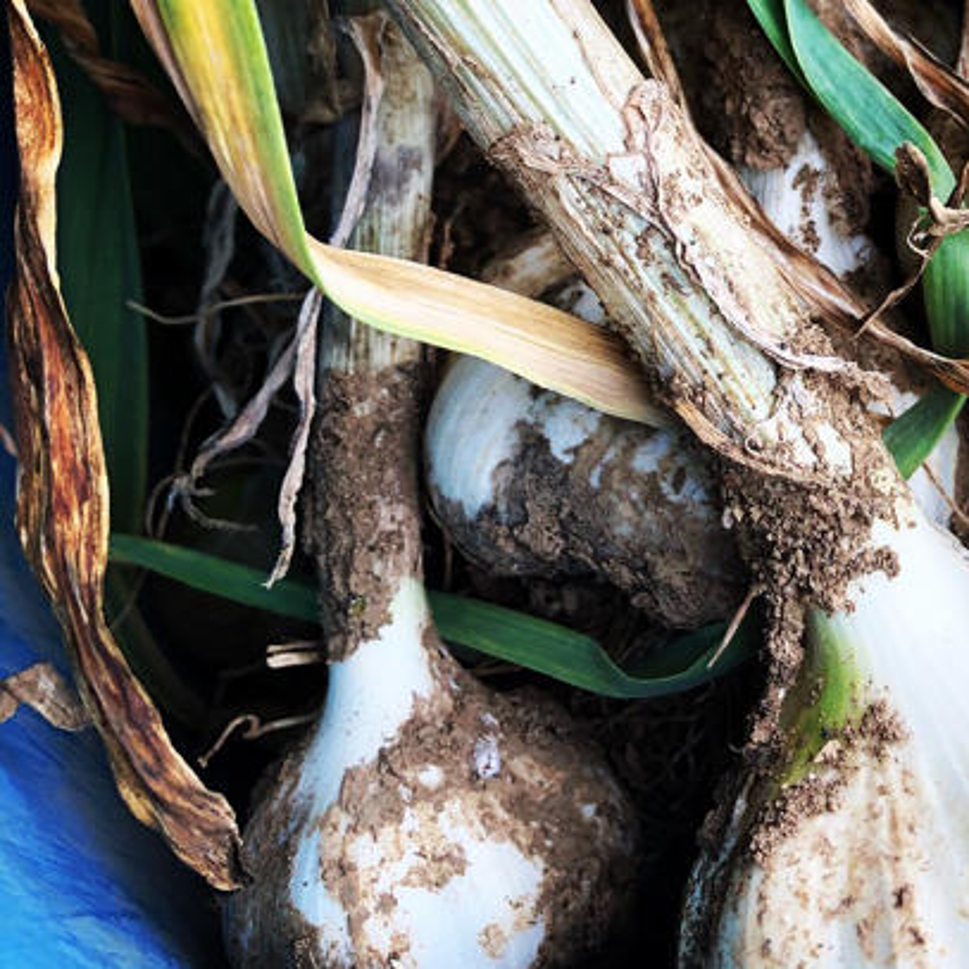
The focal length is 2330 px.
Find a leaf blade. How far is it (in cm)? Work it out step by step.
Pixel: (470, 624)
Opposite edges: (113, 558), (741, 663)
Span in pixels = √((741 − 113)² + (663 − 558)²) = 637 px
Real span ≈ 7.6 cm
Depth = focal length × real span / span in pixels = 2330 × 7.6 / 637 = 27.8 cm
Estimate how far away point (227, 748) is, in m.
0.31
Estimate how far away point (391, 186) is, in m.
0.28
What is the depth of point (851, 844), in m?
0.25
